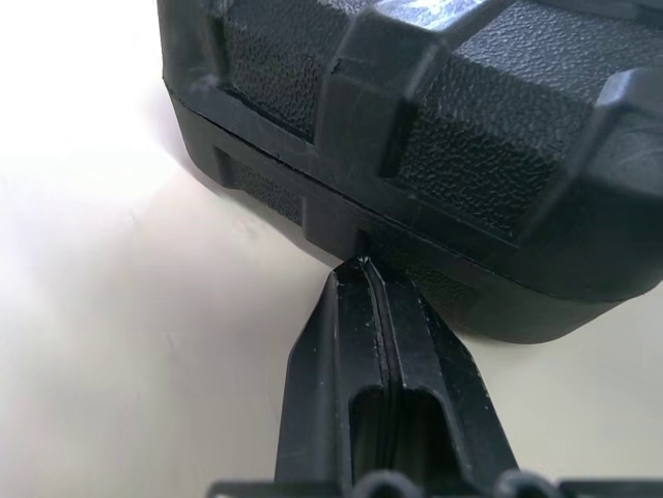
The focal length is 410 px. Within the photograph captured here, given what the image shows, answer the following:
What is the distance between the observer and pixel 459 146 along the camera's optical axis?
0.065 m

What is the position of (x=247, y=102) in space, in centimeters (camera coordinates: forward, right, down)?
(8.8, -1.8, -3.1)

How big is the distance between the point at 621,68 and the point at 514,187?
0.085 ft

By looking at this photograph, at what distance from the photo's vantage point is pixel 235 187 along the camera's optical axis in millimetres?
115

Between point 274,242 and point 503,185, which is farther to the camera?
point 274,242

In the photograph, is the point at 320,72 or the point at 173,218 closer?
the point at 320,72

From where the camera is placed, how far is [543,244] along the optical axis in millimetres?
69

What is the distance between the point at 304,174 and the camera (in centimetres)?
8.9

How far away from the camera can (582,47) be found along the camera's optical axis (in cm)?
6.7

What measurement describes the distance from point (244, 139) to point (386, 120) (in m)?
0.038

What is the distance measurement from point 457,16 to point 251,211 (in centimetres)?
7.2

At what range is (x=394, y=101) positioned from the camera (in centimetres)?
6.5

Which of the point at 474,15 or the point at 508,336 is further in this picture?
the point at 508,336

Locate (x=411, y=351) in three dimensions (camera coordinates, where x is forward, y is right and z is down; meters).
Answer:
(0.062, 0.012, 0.015)

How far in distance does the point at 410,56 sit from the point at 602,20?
0.037 m

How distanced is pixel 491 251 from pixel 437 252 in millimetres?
11

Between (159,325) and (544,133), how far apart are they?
8.9cm

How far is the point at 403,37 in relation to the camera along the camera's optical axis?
64mm

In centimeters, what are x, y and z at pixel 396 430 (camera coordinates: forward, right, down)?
(6.1, 1.0, 2.7)

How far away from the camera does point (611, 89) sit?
63 millimetres

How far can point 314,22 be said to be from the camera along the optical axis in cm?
7.1
